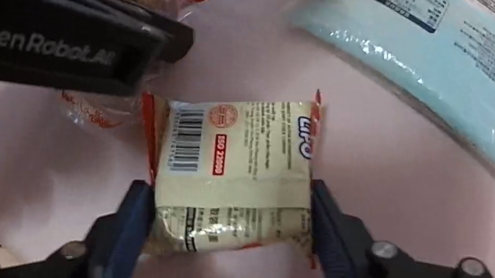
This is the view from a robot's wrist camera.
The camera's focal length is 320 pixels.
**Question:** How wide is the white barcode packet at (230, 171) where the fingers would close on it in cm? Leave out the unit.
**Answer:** 5.5

